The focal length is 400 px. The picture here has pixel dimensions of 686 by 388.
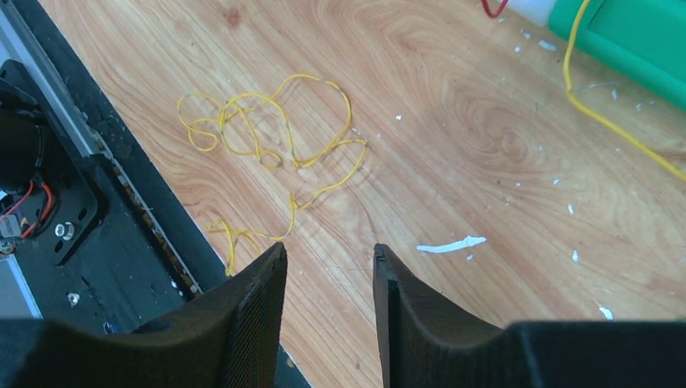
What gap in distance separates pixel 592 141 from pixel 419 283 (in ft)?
0.422

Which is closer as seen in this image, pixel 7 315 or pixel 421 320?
pixel 421 320

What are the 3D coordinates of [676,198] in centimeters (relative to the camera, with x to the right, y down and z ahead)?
(13.9, 0.2, 16.5)

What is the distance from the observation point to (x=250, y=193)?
0.831ft

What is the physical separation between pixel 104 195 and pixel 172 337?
0.957ft

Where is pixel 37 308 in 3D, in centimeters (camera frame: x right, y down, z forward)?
(-24.6, 9.2, 32.2)

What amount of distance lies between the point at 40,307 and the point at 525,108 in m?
0.373

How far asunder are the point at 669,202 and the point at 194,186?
0.259 metres

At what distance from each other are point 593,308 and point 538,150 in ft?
0.244

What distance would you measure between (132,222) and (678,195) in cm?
32.2

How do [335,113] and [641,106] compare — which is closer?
[641,106]

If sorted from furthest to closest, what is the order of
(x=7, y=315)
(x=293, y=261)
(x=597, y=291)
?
(x=7, y=315) > (x=293, y=261) > (x=597, y=291)

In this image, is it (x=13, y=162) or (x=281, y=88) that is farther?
(x=13, y=162)

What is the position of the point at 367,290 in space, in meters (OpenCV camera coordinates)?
(0.013, 0.051, 0.215)

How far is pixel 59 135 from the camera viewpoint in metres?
0.328

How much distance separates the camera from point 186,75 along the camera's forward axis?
288mm

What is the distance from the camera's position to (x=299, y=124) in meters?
0.244

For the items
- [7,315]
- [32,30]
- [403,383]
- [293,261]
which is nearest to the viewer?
[403,383]

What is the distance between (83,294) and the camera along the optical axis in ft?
0.977

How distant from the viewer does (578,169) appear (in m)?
0.181

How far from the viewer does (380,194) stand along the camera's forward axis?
0.218 metres

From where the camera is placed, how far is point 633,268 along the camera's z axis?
0.549 ft

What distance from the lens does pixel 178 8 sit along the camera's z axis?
0.300 m
